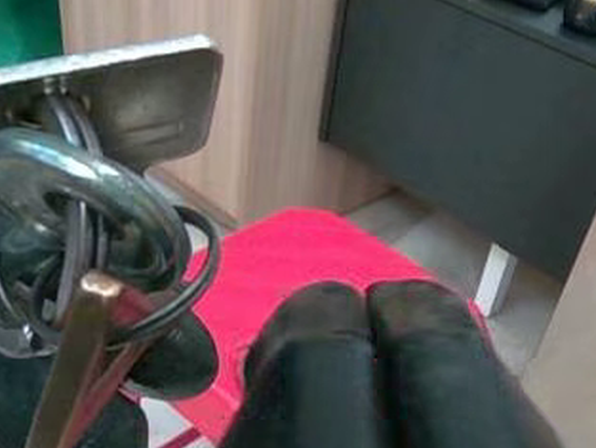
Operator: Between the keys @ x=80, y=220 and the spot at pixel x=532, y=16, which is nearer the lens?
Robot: The closer one is the keys @ x=80, y=220.
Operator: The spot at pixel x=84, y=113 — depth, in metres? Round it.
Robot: Roughly 0.11 metres from the viewpoint.
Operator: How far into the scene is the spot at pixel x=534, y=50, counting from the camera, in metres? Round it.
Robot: Approximately 1.03 metres.
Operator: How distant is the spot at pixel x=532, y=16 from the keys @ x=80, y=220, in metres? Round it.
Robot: I'd say 1.06 metres.
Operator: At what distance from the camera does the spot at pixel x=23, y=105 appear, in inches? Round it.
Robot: The spot at pixel x=23, y=105 sits about 4 inches away.
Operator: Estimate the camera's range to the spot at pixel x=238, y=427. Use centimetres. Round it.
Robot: Depth: 7 centimetres.
